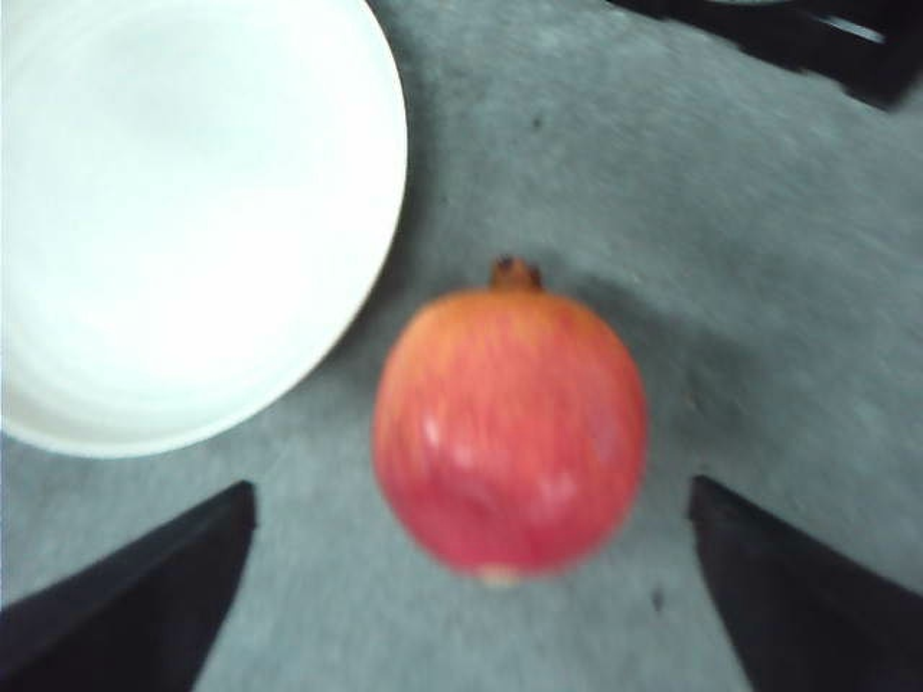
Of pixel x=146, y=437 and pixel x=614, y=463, pixel x=614, y=463 is higher.
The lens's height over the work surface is 223 millimeters.
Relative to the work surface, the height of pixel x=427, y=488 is 66 millimeters.
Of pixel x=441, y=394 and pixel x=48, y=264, pixel x=48, y=264 is lower.
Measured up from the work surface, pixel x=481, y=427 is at 72 millimeters.
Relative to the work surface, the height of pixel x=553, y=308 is 58 millimeters.
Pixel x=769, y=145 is 0 millimeters above the work surface.
